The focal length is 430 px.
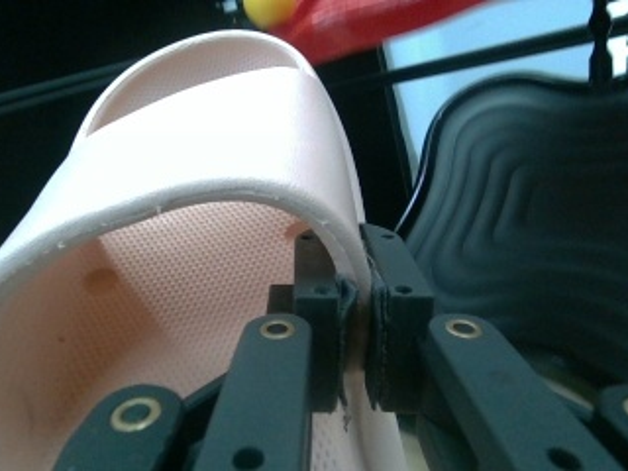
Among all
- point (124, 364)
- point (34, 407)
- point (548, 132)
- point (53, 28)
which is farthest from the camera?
point (53, 28)

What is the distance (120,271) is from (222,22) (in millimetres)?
1312

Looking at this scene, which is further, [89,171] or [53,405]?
[53,405]

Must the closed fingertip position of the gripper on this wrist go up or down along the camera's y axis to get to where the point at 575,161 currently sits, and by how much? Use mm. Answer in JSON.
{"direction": "up", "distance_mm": 65}

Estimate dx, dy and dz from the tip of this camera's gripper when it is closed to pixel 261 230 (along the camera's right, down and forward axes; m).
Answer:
(-0.028, -0.010, 0.057)

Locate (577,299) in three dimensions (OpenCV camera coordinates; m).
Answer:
(0.166, 0.040, 0.269)

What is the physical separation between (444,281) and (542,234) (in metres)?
0.078

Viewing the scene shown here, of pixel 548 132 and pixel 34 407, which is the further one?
pixel 548 132

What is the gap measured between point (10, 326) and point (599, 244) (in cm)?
32.3

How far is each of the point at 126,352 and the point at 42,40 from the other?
3.766 feet

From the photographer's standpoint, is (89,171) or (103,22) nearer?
(89,171)

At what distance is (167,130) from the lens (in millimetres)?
111

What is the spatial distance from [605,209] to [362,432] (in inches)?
11.28

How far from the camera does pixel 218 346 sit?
6.33 inches

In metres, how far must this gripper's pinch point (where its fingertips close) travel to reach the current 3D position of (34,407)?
0.091

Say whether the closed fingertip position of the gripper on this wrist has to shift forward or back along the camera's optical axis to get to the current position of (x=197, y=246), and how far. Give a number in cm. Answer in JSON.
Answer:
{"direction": "forward", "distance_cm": 5.5}

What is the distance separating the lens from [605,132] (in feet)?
1.058

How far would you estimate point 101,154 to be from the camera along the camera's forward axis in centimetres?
10.8

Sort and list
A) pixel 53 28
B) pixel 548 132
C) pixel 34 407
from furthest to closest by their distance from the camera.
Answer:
pixel 53 28, pixel 548 132, pixel 34 407

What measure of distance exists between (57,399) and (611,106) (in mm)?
391

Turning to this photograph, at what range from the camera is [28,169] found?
980 millimetres

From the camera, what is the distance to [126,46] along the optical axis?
3.645 ft

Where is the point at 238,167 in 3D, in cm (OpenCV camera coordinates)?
(-1.5, -1.4, 8.5)

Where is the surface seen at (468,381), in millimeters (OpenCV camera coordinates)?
(22, 21, 60)

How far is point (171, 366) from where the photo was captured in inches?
6.08

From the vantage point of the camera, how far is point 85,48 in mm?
1053

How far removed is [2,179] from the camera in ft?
3.134
